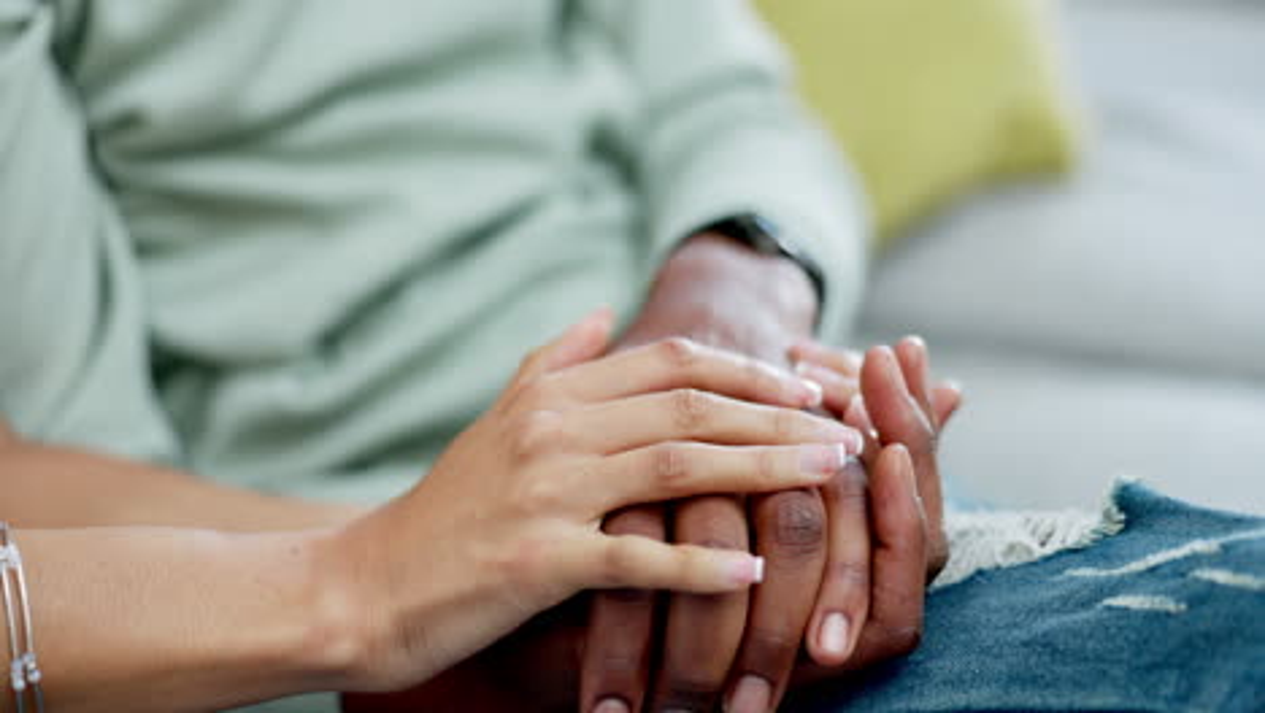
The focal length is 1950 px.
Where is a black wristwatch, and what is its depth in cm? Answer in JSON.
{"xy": [769, 244], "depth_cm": 80.0}
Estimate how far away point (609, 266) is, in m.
0.875
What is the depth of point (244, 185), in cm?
79.6
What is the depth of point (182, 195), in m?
0.806
